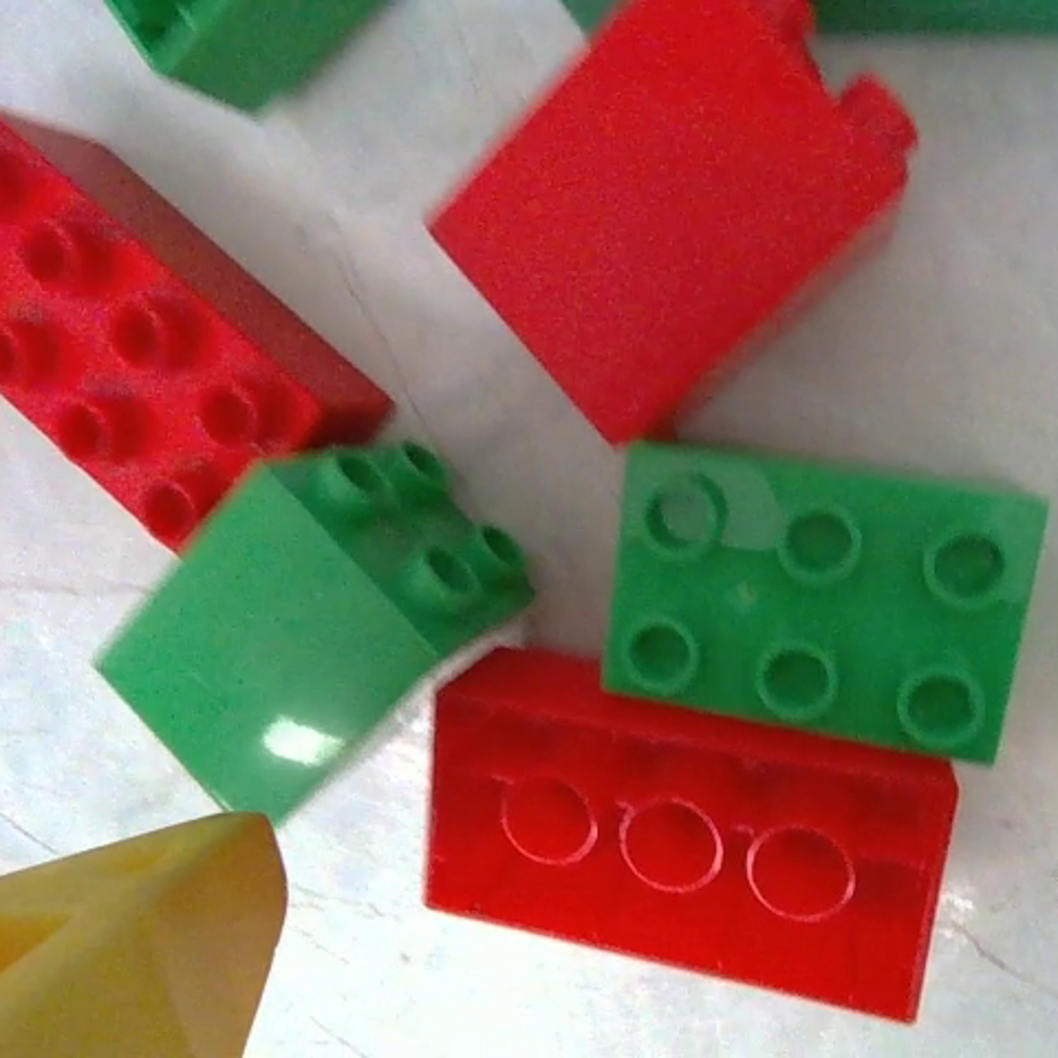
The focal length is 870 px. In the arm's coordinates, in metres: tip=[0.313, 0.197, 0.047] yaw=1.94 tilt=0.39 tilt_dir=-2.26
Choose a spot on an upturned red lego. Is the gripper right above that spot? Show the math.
Upturned red lego: at (691, 827)
Where the gripper would land: (691, 808)
Error right in the image ~ -0.001 m
Error up in the image ~ -0.004 m
Image right, in the arm's axes = (cos(yaw), sin(yaw)) = (cos(1.94), sin(1.94)) = (-0.361, 0.933)
Image up, in the arm's axes = (-sin(yaw), cos(yaw)) = (-0.933, -0.361)
Move = error right * image right + error up * image up = -0.001 * (-0.361, 0.933) + (-0.004) * (-0.933, -0.361) = (0.004, 0.001) m
Goal = tip + move = (0.313, 0.197) + (0.004, 0.001) = (0.317, 0.198) m
Distance to move = sqrt(0.004**2 + 0.001**2) = 0.004 m
Lined up (within 0.02 m)? 0.004 < 0.02, so yes
